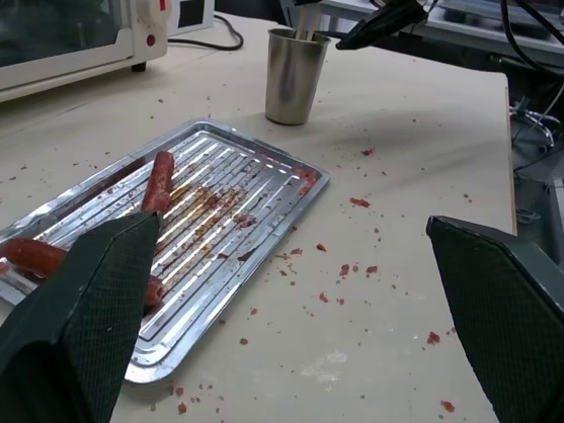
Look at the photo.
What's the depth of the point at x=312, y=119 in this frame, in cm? Approximately 44.0 cm.
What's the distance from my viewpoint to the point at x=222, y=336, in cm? 20.4 cm from the camera.
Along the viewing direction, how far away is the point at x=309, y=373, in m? Roughly 0.195 m.
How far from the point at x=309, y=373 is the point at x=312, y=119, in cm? Around 30.5 cm, point to point.
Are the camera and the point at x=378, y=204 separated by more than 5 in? yep
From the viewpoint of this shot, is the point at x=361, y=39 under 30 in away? yep
